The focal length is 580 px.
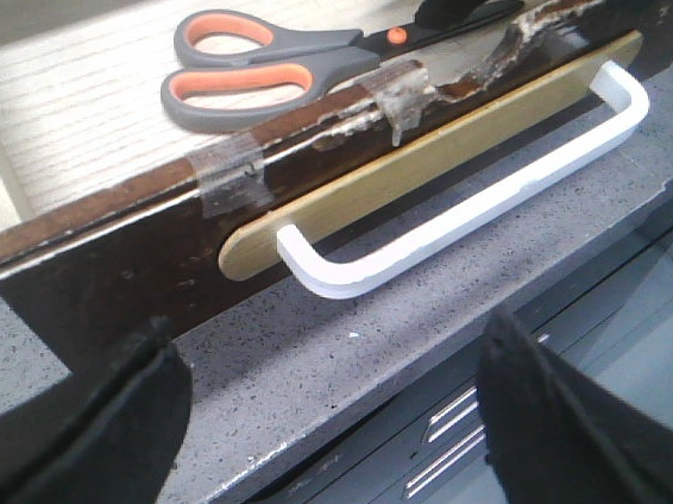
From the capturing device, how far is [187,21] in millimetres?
280

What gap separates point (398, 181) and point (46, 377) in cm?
22.8

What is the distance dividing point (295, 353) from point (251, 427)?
45 mm

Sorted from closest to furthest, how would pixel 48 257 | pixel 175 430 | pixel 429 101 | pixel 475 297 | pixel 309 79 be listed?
pixel 175 430
pixel 48 257
pixel 429 101
pixel 309 79
pixel 475 297

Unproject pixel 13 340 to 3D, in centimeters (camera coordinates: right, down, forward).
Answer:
(-17.9, 4.9, 32.8)

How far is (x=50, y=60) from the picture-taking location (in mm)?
280

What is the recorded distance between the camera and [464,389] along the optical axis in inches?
20.88

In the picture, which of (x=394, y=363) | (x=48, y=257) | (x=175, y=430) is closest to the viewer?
(x=175, y=430)

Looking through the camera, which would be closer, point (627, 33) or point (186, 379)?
point (186, 379)

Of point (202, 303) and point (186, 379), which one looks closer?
point (186, 379)

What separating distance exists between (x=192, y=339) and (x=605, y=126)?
0.763ft

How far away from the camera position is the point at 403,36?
0.933 ft

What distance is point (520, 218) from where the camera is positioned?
377 mm

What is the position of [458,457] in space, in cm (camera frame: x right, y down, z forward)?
(16.8, 28.3, 82.2)

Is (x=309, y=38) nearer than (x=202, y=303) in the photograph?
No

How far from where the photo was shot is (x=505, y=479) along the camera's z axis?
0.345ft

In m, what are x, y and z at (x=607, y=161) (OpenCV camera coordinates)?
(0.186, -0.063, 0.402)

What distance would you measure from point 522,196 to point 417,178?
37 millimetres

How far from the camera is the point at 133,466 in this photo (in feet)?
0.309

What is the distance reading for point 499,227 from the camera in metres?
0.373

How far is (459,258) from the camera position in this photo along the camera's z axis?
0.359m

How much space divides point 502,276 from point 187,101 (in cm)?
20.7

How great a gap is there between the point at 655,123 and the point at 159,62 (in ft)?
1.134
